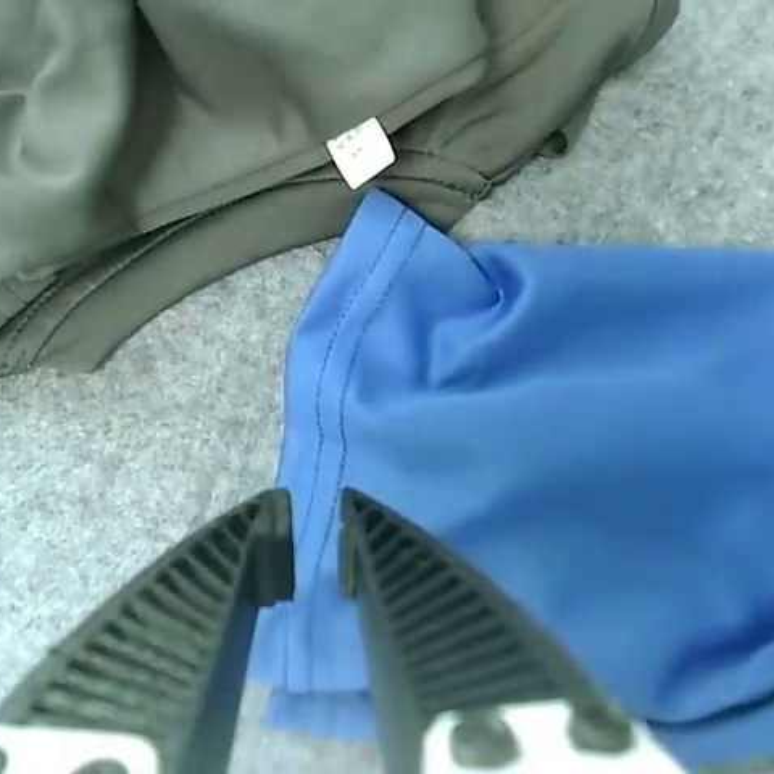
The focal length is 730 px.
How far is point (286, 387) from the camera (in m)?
0.194
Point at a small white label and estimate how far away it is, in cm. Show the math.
Pixel: (358, 150)
Endpoints: (337, 167), (389, 140)
Size in the image = sqrt((389 - 337)^2 + (167 - 140)^2) = 59 px
Real size ≈ 1.4 cm
Distance = focal length * real size / size in the image = 730 * 1.4 / 59 = 17.3 cm
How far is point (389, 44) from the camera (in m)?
0.162
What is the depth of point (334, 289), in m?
0.187
